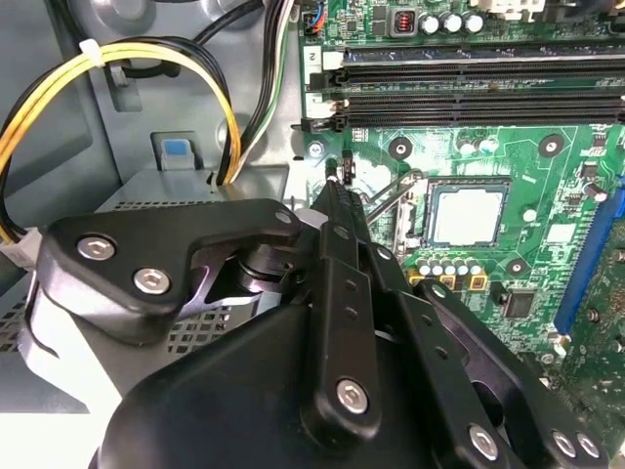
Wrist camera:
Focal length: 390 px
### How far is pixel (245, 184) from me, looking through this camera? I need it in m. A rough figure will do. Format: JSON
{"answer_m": 0.20}

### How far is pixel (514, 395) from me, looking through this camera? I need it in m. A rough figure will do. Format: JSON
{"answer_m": 0.09}

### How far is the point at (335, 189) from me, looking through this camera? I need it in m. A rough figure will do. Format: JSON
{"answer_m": 0.16}

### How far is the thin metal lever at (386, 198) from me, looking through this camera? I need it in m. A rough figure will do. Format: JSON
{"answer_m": 0.21}

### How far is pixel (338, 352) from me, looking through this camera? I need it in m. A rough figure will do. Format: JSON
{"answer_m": 0.07}

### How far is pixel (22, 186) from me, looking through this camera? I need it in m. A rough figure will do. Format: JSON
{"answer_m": 0.15}

